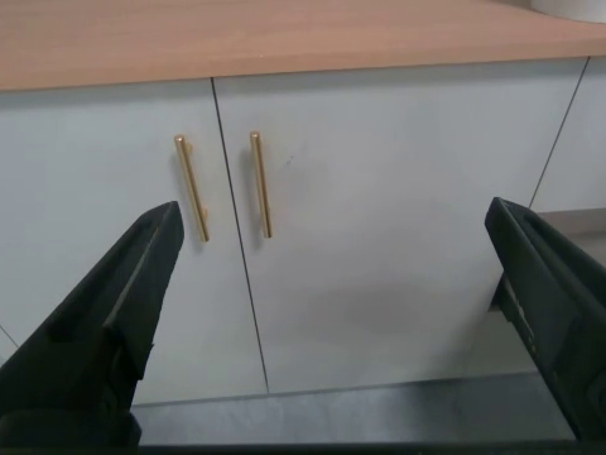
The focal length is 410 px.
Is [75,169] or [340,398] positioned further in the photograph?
[340,398]

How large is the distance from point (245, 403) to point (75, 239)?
573 mm

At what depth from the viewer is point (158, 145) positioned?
1.483 ft

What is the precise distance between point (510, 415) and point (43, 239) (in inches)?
37.63

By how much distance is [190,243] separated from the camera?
21.61 inches

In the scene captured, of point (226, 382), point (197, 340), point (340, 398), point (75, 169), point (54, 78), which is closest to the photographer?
point (54, 78)

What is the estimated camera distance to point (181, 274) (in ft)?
1.931

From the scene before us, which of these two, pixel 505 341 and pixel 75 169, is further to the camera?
pixel 505 341

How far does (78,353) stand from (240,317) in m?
0.609

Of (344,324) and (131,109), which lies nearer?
(131,109)

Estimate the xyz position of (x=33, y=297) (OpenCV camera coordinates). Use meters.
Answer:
(-0.387, 0.101, 0.593)

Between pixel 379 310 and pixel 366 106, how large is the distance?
366 millimetres

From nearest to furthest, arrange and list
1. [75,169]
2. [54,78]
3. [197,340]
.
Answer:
[54,78] < [75,169] < [197,340]

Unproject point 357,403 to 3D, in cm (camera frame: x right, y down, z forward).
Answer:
(12.2, 39.5, 92.2)

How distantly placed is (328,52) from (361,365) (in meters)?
0.605

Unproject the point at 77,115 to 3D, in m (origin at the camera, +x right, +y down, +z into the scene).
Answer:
(-0.228, -0.113, 0.421)

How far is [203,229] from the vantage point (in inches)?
19.40

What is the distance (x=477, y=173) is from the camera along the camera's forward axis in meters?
0.523

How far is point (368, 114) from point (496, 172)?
19.7cm

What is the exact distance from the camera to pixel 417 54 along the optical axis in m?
0.400

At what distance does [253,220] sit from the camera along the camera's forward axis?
1.758ft

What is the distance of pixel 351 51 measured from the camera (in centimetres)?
39.2

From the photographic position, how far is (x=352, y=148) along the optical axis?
0.479 m
